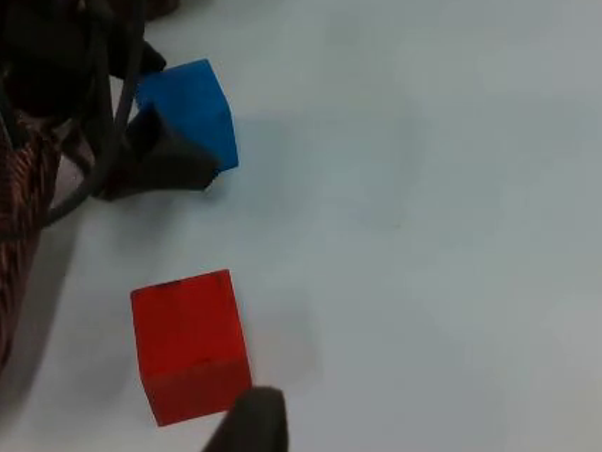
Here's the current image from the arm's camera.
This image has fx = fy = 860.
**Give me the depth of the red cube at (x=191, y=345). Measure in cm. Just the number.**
39.3

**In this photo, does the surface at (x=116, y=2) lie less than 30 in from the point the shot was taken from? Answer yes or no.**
Yes.

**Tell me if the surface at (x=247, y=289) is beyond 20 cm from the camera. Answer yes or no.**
Yes.

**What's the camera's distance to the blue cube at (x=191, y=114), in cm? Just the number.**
48.4

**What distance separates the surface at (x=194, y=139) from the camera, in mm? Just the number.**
493

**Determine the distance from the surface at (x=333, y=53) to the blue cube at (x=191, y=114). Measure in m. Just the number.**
0.145

